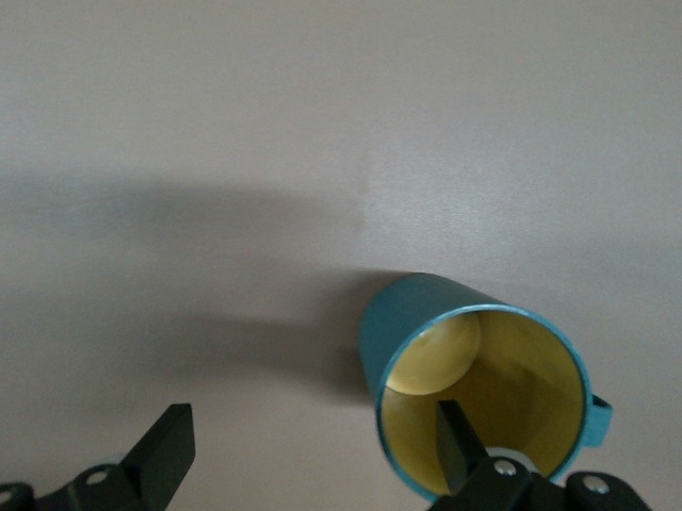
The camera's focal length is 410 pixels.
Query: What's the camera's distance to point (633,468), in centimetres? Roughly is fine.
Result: 26 centimetres, roughly.
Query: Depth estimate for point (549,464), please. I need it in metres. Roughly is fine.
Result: Roughly 0.16 metres from the viewpoint.
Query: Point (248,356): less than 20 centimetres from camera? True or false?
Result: False
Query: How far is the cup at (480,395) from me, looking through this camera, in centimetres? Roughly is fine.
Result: It's about 22 centimetres away.
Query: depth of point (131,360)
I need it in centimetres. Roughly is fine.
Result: Point (131,360) sits about 24 centimetres away.
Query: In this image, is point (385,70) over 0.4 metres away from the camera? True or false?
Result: False
